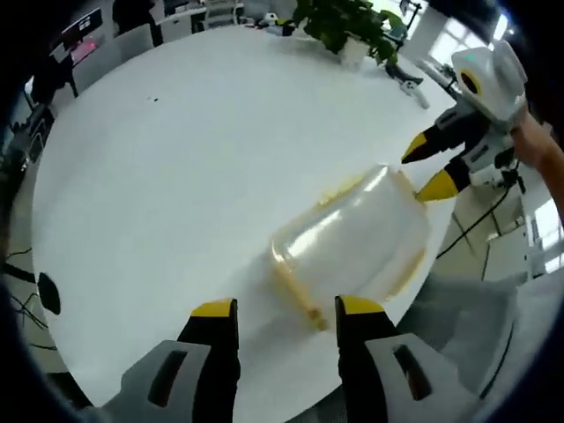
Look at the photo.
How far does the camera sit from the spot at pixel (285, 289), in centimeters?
I'd estimate 19.7 cm.

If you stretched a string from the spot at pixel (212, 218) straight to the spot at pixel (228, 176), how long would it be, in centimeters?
The distance is about 6.1 cm.

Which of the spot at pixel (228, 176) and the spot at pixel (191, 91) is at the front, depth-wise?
Going with the spot at pixel (228, 176).

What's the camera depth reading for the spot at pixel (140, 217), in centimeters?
Maybe 19.4 cm.

